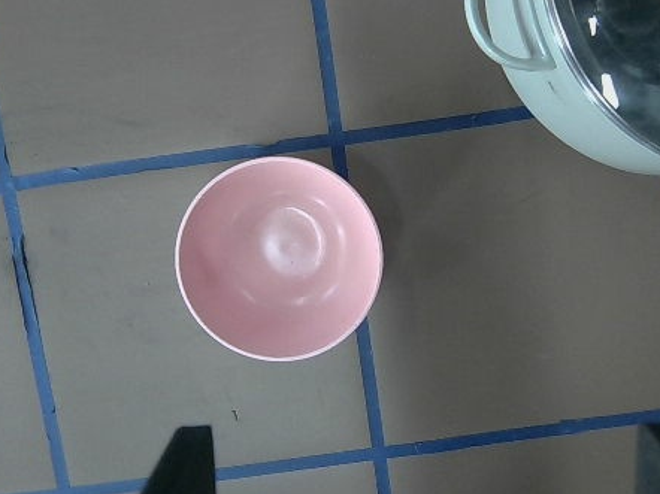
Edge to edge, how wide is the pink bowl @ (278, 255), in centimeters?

Around 13.4 centimeters

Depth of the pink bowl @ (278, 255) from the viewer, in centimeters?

Around 49.6 centimeters

